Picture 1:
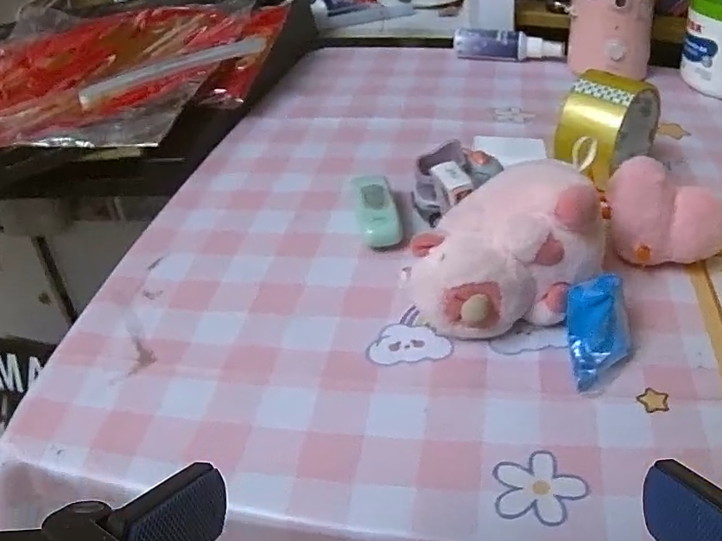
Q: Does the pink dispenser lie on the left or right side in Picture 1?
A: right
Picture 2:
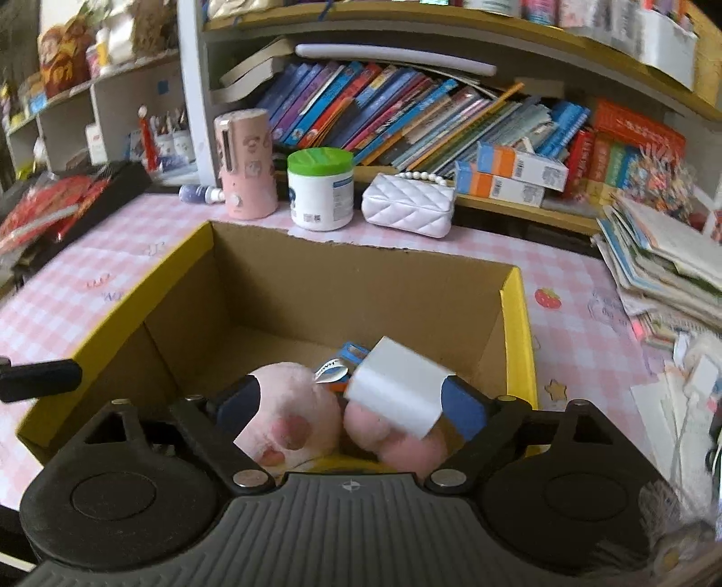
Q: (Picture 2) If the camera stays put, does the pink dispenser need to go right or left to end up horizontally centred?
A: right
